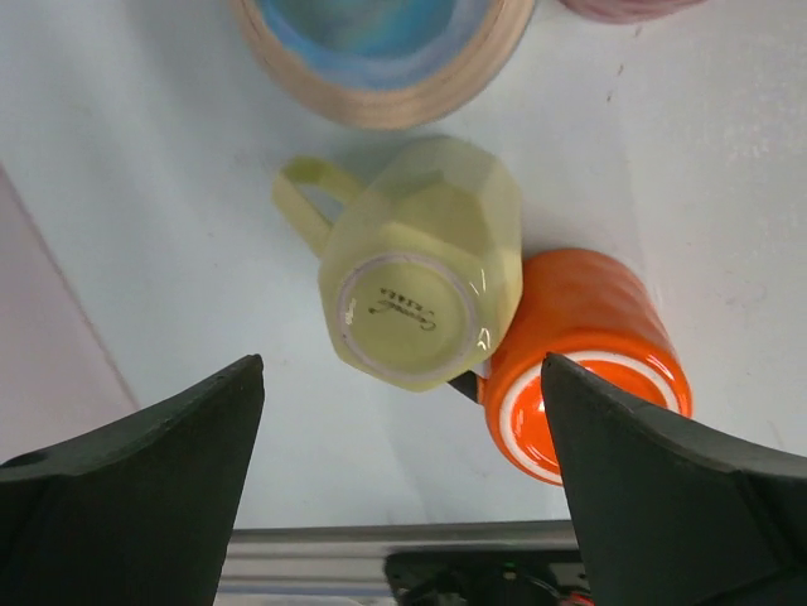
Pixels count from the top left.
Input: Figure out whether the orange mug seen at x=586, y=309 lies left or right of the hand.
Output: Right
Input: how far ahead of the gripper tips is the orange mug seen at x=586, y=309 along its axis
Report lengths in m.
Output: 0.042 m
